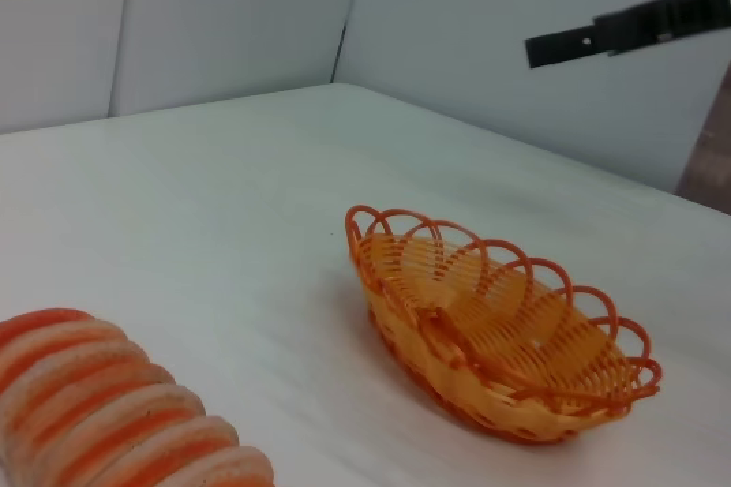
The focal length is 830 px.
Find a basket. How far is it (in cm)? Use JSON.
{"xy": [495, 341], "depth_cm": 42.3}
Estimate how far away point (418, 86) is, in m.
0.910
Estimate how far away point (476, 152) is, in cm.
79.3
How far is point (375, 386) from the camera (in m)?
0.371
